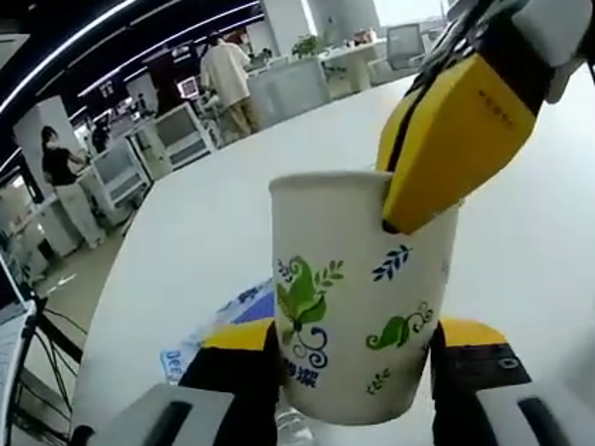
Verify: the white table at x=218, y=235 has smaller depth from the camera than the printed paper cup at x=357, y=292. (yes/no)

No.

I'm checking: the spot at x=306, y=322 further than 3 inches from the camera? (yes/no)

Yes.

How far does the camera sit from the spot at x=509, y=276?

26.1 centimeters.

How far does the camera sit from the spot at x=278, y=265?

10.0 centimeters.

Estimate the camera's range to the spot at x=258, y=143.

96.9 centimeters.

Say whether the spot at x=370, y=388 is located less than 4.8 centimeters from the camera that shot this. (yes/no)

No.

